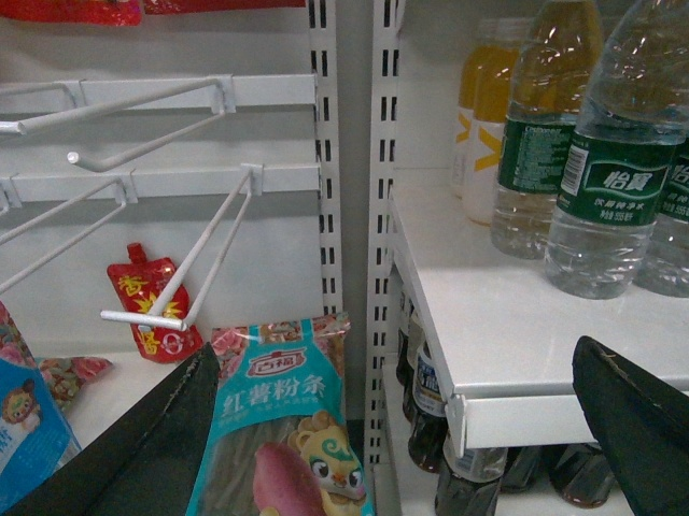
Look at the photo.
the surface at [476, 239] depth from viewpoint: 0.42 meters
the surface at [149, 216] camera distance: 0.54 meters
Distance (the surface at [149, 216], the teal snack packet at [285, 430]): 0.31 meters
